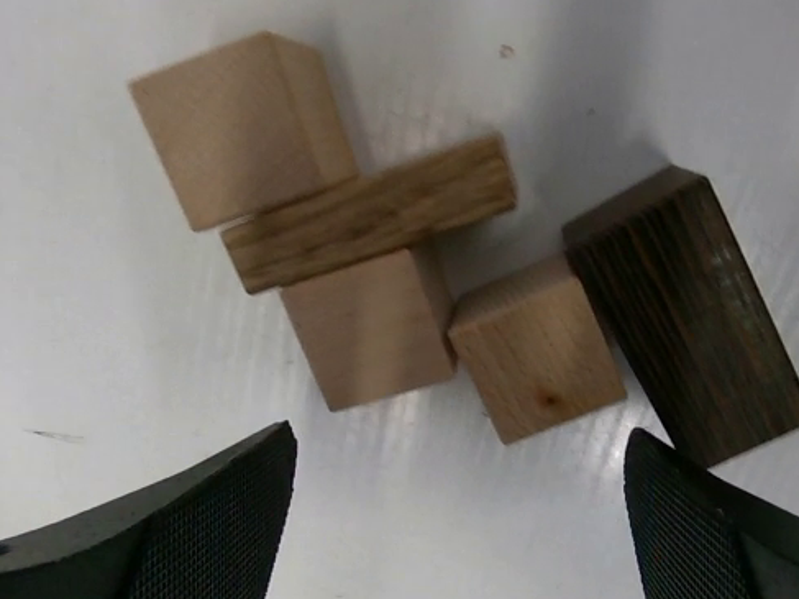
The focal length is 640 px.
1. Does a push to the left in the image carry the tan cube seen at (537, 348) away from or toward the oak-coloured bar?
toward
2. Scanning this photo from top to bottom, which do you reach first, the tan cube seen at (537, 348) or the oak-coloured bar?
the oak-coloured bar
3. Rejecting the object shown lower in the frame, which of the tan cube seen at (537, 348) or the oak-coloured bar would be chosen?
the oak-coloured bar
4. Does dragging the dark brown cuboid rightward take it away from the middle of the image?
yes
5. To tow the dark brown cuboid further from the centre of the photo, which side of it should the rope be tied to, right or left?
right
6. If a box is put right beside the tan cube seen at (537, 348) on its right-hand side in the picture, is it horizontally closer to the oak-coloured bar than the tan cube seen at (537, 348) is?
no
